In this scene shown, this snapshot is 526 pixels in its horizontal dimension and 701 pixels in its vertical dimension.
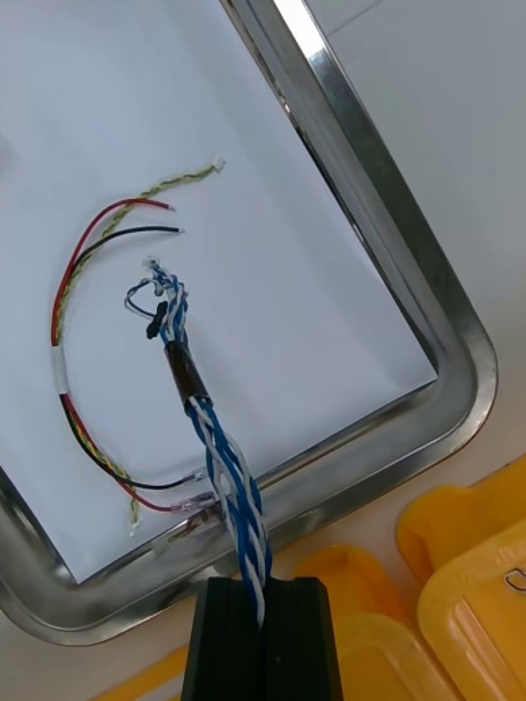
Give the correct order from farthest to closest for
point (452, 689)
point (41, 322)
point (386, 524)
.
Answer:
point (386, 524)
point (41, 322)
point (452, 689)

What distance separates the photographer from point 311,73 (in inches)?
8.17

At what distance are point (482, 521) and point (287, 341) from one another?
0.394 feet

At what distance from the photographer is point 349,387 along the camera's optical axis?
0.858 feet

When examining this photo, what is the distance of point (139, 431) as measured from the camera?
0.267 meters

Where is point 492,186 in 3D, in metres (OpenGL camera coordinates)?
(0.108, 0.077, -0.246)

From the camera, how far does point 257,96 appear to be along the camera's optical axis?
0.237 m

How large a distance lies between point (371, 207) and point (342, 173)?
0.021m

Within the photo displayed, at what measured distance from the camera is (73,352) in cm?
25.9

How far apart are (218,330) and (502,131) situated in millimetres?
161

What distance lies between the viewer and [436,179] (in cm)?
24.6

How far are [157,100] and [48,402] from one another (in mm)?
153

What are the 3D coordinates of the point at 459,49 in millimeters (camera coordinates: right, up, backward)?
(88, 136, -234)

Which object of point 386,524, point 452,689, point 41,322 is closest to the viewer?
point 452,689

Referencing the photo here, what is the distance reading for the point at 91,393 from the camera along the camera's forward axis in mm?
263

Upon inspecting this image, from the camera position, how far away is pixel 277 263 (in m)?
0.251

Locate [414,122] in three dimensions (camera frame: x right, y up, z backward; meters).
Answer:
(0.070, 0.105, -0.241)

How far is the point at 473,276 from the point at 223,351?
4.94 inches

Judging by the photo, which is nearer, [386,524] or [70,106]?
[70,106]

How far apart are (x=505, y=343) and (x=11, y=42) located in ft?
0.881

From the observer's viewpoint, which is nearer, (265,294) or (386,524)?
(265,294)

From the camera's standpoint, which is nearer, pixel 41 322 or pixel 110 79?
pixel 110 79

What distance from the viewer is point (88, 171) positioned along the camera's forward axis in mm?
243
